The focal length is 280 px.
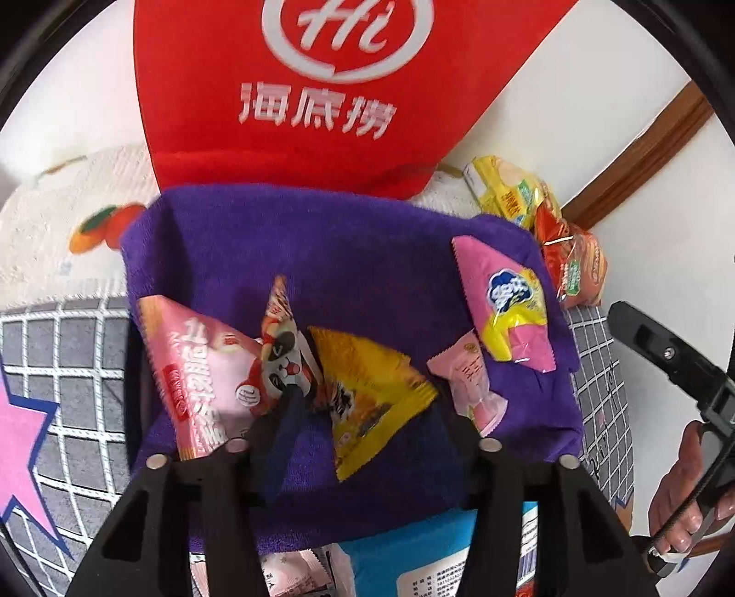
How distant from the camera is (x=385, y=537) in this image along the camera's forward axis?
0.344ft

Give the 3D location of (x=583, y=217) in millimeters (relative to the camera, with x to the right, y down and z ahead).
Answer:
(480, -220, 445)

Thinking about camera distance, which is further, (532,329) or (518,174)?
(518,174)

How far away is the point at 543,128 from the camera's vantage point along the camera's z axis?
0.896 ft

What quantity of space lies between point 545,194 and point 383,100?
0.279 m

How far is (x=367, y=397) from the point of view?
12.1 cm

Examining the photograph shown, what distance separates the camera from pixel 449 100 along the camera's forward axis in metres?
0.133

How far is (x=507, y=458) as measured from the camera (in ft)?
0.221

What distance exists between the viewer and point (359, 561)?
0.088 metres

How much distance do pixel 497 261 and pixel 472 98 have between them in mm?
123

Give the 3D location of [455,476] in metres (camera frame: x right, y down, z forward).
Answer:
(0.028, 0.048, 0.073)

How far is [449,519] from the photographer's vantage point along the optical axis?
113 mm

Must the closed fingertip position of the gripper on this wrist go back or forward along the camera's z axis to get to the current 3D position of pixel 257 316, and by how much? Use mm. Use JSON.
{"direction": "forward", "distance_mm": 36}

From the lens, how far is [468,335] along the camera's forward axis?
199mm

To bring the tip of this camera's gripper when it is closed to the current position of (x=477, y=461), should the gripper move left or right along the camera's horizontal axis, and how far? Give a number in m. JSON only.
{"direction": "right", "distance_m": 0.035}

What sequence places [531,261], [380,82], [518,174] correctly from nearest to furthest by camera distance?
[380,82], [531,261], [518,174]

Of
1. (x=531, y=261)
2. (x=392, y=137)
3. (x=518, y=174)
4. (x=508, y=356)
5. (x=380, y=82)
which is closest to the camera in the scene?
(x=380, y=82)

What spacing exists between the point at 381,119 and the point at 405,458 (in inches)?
8.48

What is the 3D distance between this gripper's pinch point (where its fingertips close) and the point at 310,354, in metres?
0.032

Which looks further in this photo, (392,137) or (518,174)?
(518,174)

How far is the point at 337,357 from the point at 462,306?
12.0cm

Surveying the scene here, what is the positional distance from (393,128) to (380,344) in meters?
0.146

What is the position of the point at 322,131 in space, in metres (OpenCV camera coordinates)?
(-0.026, -0.120, 0.150)

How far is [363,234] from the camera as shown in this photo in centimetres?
19.7

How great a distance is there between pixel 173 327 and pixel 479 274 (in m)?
0.197

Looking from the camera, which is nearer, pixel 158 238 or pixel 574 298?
pixel 158 238

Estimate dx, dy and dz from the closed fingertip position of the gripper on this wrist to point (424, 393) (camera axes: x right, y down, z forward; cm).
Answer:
(2.5, -0.5, -2.2)
